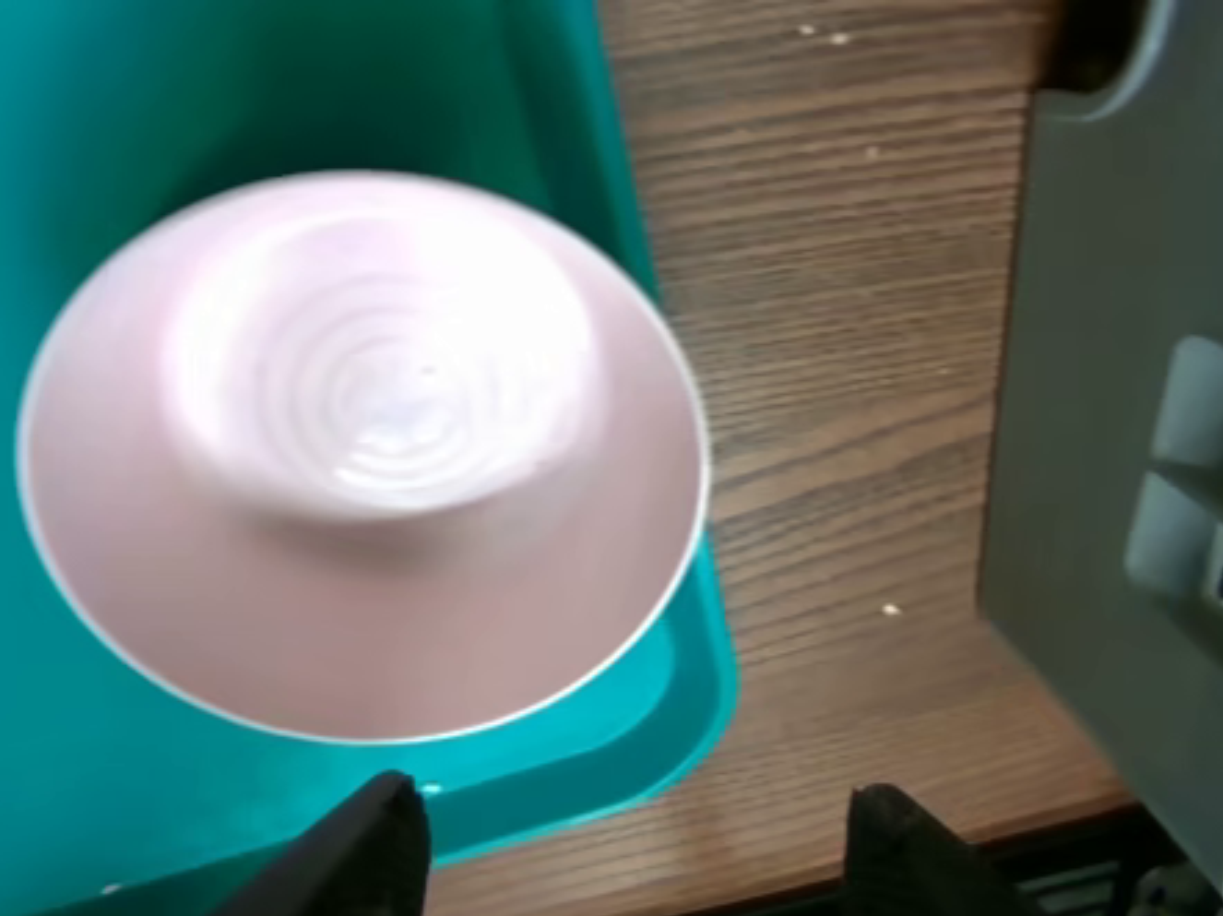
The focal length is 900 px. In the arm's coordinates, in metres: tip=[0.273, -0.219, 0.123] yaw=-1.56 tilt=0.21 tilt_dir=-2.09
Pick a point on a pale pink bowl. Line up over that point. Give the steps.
Pale pink bowl: pixel (363, 446)
Spot straight below the gripper: (535, 359)
Gap right in the image ≈ -0.039 m
Gap up in the image ≈ -0.020 m
Image right, in the arm's axes = (cos(yaw), sin(yaw)) = (cos(-1.56), sin(-1.56)) = (0.011, -1.000)
Image up, in the arm's axes = (-sin(yaw), cos(yaw)) = (1.000, 0.011)
Move = gap right × image right + gap up × image up = -0.039 × (0.011, -1.000) + (-0.020) × (1.000, 0.011) = (-0.020, 0.039) m
Target = tip + move = (0.273, -0.219) + (-0.020, 0.039) = (0.253, -0.180) m
Distance to move = √((-0.020)² + 0.039²) = 0.044 m
Lined up before moving (within 0.02 m)? 0.044 ≥ 0.02, so no
